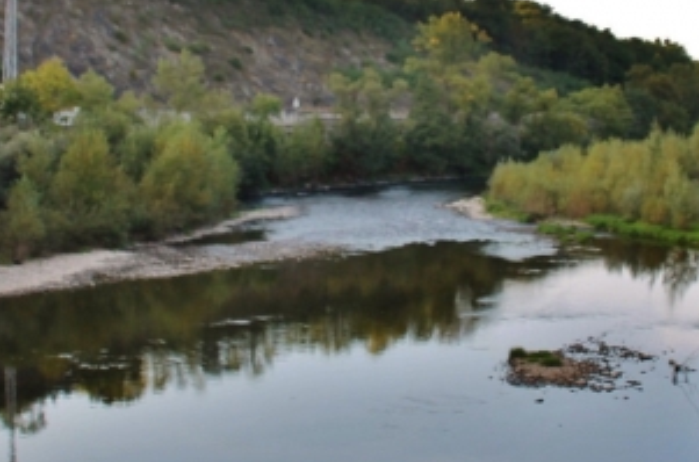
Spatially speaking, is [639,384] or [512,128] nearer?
[639,384]

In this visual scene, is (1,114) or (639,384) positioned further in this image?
(1,114)

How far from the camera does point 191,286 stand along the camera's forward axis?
114ft

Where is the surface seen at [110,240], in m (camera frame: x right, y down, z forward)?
(-8.13, 0.29, 42.48)

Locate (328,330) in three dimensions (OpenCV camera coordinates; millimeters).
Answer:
(-461, 2327, 28691)

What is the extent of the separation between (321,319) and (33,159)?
17263 mm

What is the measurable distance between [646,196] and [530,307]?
18.8 m

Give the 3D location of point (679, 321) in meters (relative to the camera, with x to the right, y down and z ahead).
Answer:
(8.23, 2.26, 29.76)

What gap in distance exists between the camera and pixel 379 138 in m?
71.0

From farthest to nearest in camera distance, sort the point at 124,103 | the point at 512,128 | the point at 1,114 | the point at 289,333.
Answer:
the point at 512,128 > the point at 124,103 > the point at 1,114 > the point at 289,333

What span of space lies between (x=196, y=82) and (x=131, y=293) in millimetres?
35735

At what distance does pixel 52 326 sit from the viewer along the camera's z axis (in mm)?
29539

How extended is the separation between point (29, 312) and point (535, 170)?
28841 mm

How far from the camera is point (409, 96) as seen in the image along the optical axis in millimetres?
78529

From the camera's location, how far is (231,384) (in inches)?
933

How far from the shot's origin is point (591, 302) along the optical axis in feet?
105

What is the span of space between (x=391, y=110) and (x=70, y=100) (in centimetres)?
2221

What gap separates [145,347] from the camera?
2693cm

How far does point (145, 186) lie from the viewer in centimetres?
4662

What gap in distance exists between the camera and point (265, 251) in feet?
137

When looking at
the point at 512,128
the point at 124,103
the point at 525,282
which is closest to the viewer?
the point at 525,282

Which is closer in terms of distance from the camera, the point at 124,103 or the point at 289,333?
the point at 289,333

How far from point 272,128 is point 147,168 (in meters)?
18.5
